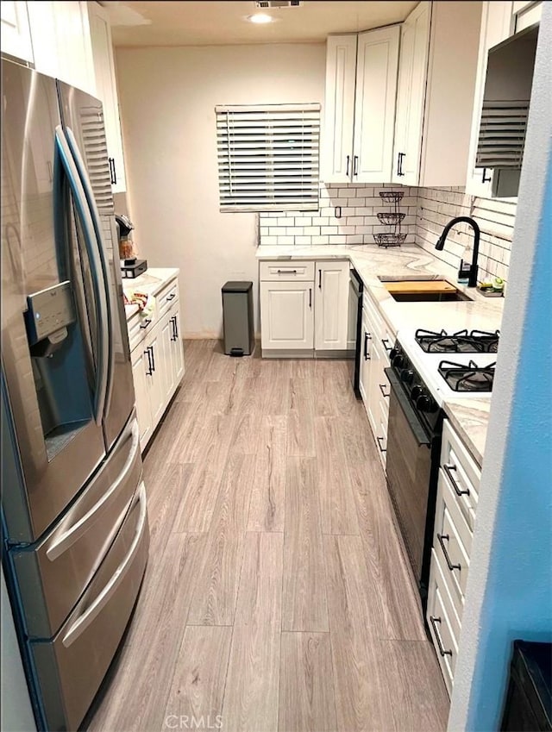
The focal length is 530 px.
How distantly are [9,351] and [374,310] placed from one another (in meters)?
2.12

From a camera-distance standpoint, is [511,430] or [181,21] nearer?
[181,21]

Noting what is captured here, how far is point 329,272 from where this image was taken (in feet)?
13.6

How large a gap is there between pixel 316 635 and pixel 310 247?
131 inches

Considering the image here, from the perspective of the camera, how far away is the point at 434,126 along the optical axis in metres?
2.84

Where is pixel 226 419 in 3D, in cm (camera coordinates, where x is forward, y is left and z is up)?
(345, 32, -34)

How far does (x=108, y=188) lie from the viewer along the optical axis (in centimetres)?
165

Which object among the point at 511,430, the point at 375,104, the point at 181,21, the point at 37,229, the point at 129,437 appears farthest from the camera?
the point at 375,104

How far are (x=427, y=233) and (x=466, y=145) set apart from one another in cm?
141

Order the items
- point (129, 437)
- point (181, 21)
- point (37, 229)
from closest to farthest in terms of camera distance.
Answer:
point (181, 21)
point (37, 229)
point (129, 437)

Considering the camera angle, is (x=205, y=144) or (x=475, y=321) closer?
(x=475, y=321)

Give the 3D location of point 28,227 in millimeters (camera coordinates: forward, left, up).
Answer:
(1146, 531, 298)

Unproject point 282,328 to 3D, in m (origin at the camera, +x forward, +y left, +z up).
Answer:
(4.34, -0.05, 0.31)

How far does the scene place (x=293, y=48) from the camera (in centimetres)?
415

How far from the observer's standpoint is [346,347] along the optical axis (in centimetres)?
434

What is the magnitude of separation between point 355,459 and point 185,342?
98.0 inches

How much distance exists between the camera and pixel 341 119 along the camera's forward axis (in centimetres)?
408

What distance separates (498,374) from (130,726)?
4.61 feet

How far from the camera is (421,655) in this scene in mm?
1726

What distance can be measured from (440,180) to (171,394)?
2.06m

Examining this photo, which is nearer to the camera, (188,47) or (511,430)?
(511,430)

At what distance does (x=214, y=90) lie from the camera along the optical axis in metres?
4.32

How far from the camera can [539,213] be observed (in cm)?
80
